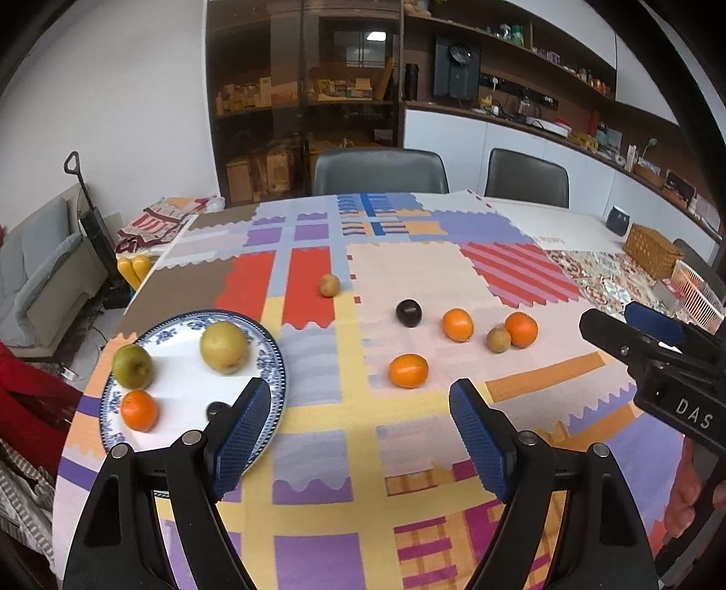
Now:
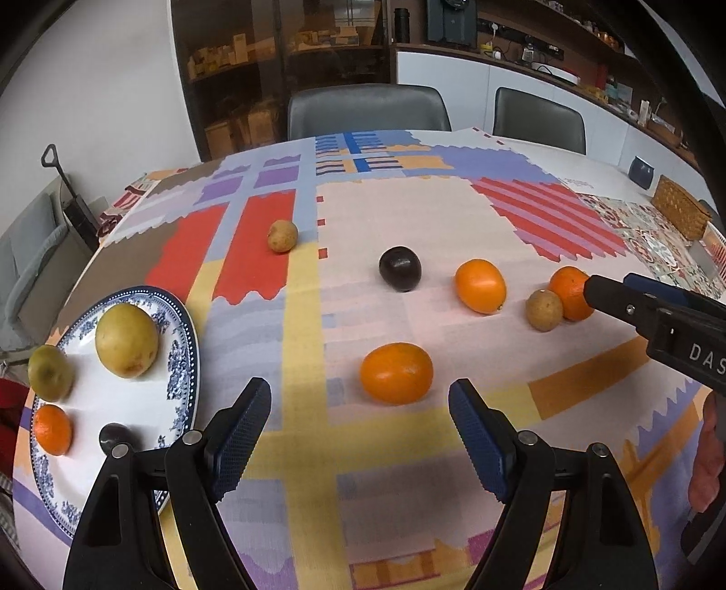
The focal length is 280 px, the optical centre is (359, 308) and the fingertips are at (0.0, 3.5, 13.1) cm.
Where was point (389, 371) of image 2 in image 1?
[405, 369]
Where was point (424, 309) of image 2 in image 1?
[424, 338]
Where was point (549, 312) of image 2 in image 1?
[501, 341]
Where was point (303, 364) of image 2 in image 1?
[352, 366]
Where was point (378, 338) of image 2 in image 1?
[397, 353]
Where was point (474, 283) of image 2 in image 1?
[454, 323]
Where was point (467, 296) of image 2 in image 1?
[450, 331]
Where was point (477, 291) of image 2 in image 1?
[455, 328]
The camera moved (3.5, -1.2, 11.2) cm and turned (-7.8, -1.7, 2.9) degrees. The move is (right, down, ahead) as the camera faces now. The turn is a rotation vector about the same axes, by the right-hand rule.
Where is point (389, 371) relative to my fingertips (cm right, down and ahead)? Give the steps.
In image 1: (405, 369)
Lens distortion: small
Corrected for the turn = (405, 369) rotated by (7.8, 1.7, -2.9) degrees = (415, 328)
Parallax in y = 328 - 371 = -43 px
Pixels from centre = 328 - 308 = 20 px
Depth = (focal length × move down - pixels from centre × move ahead) / parallax = (280 × (-1.2) - 20 × 11.2) / (-43) = (-336 - 224) / (-43) = -560 / (-43) = 13.0 cm
Right of the camera = (x - centre x) × depth / focal length = (389 - 359) × 13.0 / 280 = 1.4 cm
Down from the camera = (y - centre y) × depth / focal length = (371 - 308) × 13.0 / 280 = 2.9 cm
From the fingertips = (right, down, depth) - fingertips = (1.4, 2.9, 13.0) - (0.0, 3.5, 13.1) = (1.4, -0.6, -0.1) cm
Would the fingertips close on that exact spot? yes
